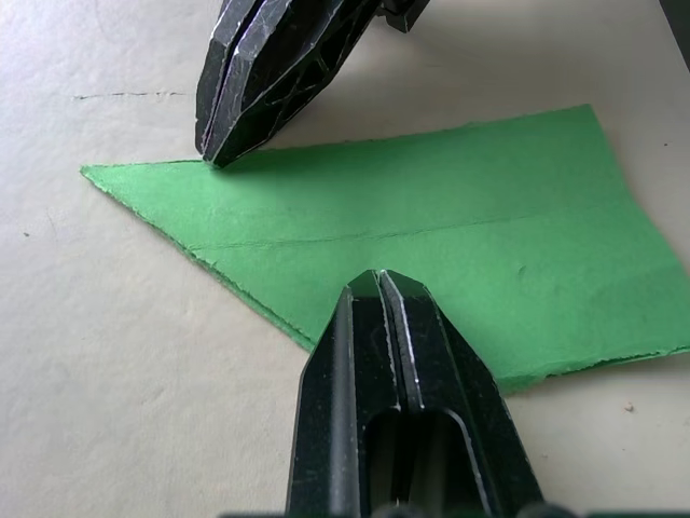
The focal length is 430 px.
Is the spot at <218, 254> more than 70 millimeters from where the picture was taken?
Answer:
Yes.
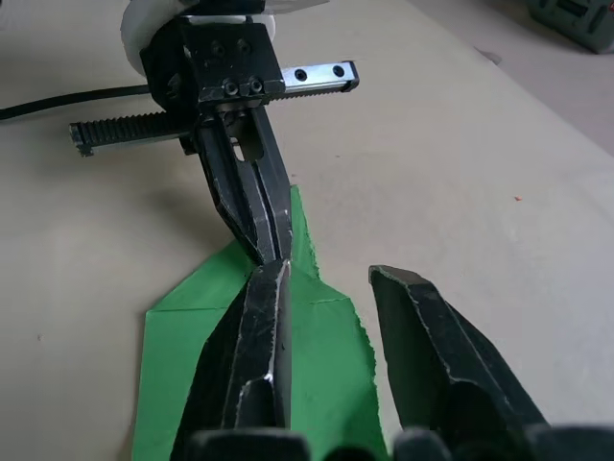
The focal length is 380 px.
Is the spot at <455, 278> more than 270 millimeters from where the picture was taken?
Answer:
No.
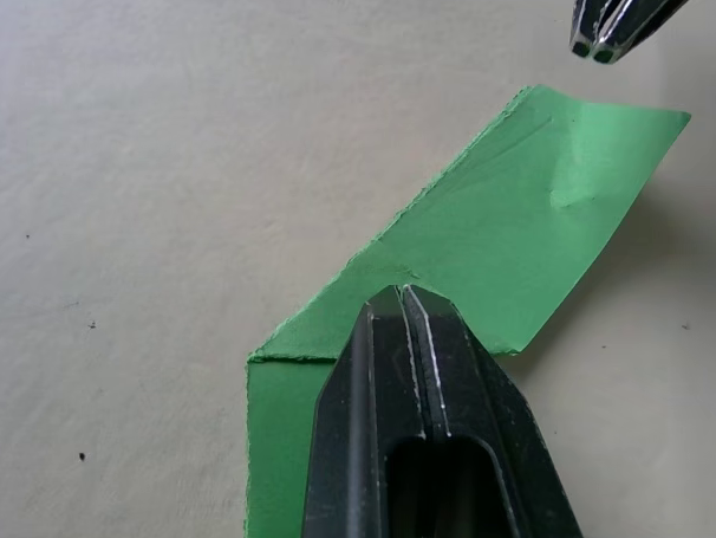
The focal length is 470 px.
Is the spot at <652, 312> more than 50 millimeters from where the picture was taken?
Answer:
Yes.
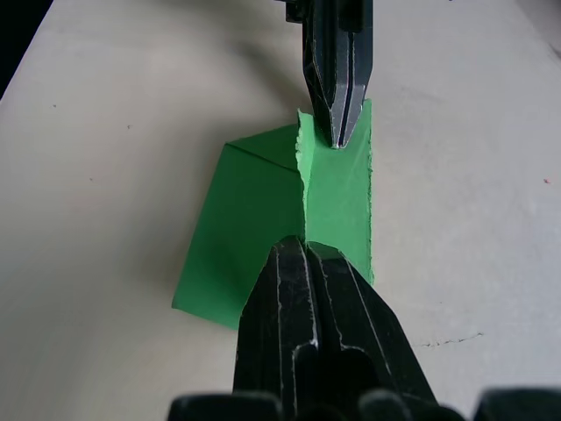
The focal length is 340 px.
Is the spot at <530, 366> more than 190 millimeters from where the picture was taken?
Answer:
No.
